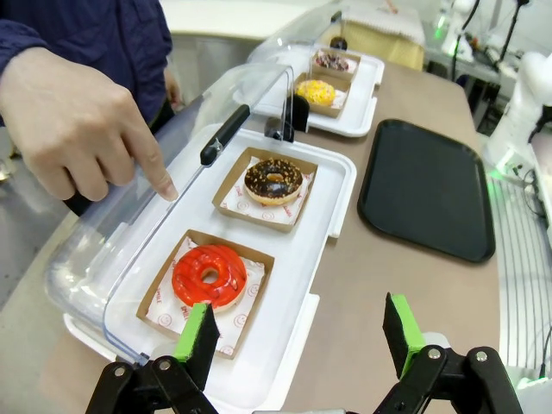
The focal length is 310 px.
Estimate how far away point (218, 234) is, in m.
0.462
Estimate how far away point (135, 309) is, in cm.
37.8
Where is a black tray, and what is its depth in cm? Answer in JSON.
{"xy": [424, 196], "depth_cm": 53.7}
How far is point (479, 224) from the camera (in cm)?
50.1
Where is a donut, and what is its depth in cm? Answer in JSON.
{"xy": [272, 180], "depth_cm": 50.3}
